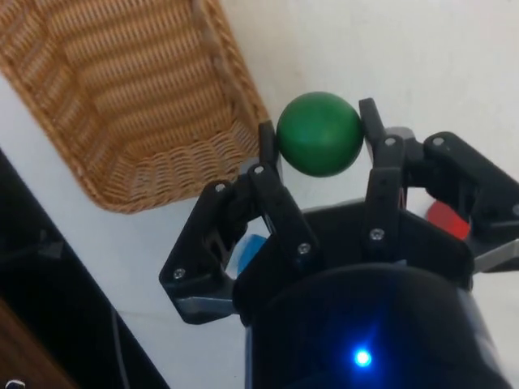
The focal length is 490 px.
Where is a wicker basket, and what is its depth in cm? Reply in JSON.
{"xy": [138, 87], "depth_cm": 45.4}
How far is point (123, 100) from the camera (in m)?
0.46
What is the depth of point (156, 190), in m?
0.48
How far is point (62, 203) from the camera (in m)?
0.58
